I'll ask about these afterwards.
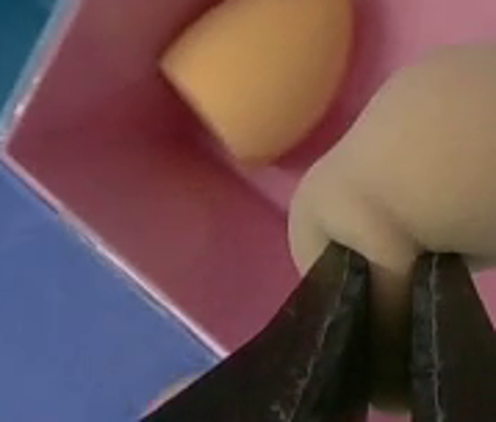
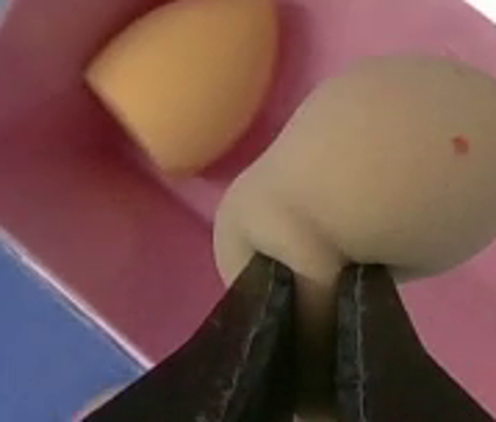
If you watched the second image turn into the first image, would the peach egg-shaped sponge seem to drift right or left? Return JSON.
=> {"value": "right"}
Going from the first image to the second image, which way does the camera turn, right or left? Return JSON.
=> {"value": "right"}
